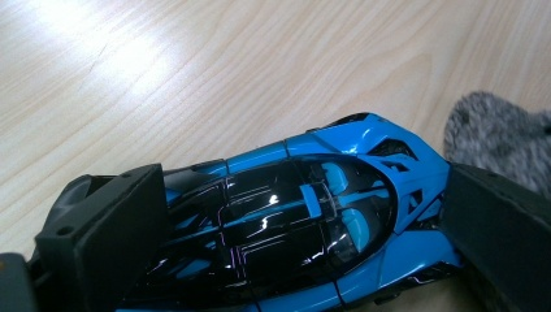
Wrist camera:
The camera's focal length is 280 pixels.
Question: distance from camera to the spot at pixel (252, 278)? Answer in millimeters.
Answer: Roughly 87 millimeters.

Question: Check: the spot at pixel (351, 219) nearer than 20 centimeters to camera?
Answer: Yes.

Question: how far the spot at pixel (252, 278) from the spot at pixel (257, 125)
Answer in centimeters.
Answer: Roughly 8.3 centimeters.

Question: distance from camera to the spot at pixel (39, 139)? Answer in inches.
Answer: Roughly 6.0 inches.

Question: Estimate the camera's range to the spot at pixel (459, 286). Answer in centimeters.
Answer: Roughly 10.7 centimeters.

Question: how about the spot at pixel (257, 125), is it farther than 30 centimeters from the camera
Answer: No.

